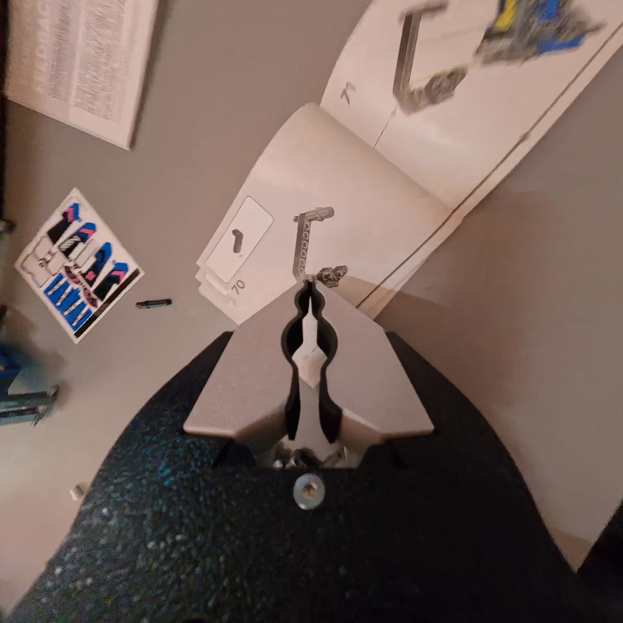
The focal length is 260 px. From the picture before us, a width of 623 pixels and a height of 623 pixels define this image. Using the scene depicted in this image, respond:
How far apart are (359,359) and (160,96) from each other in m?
0.207

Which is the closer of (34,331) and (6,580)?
(34,331)

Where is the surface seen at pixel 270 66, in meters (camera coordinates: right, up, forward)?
(-0.024, 0.144, 0.154)

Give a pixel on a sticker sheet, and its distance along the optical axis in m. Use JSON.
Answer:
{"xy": [77, 266], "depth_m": 0.195}

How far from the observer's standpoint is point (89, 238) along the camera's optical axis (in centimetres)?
19.0

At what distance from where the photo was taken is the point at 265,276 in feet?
0.563

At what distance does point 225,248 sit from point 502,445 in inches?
6.64

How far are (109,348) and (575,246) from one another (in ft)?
1.010

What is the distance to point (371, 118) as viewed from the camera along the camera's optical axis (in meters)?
0.146

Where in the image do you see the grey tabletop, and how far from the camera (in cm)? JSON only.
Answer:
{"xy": [209, 101], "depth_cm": 16.2}

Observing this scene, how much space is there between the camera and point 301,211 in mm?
162

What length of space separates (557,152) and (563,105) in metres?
0.021

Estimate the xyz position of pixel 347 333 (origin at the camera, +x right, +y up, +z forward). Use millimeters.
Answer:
(13, -8, 97)

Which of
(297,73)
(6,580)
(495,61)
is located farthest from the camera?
(6,580)

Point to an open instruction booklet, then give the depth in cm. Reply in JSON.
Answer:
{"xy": [337, 189], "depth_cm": 15.6}

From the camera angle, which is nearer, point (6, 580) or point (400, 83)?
point (400, 83)

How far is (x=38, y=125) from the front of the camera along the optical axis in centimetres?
18.5

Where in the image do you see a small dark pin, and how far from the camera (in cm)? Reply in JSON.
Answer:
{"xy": [153, 303], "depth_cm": 18.3}

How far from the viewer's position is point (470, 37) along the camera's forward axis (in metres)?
0.130

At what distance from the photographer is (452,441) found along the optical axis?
0.205 feet

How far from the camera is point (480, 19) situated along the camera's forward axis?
0.422ft
